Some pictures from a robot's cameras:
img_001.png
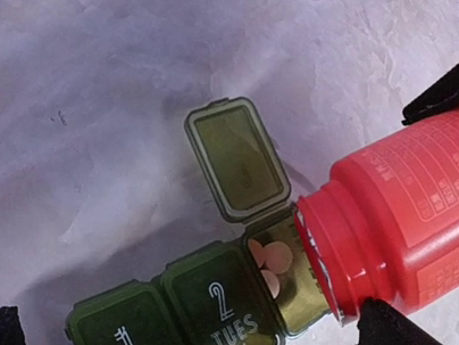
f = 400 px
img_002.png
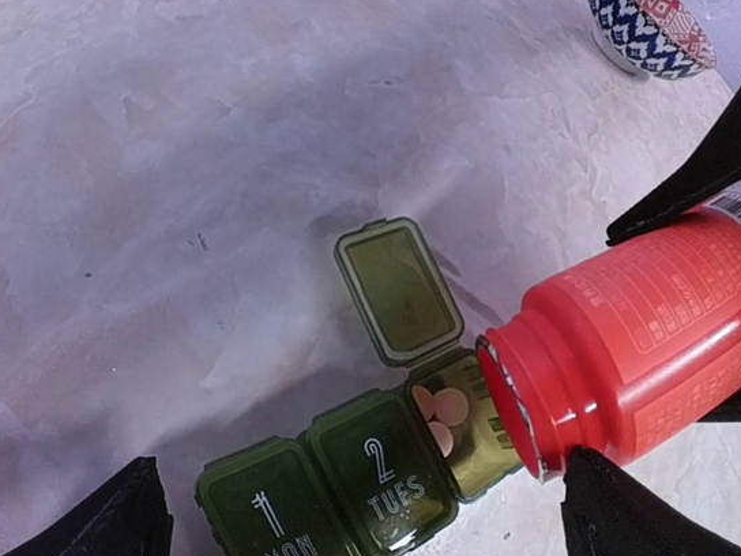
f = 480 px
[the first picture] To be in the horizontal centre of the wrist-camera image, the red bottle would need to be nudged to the left.
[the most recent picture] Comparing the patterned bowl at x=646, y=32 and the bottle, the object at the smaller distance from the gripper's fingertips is the bottle.
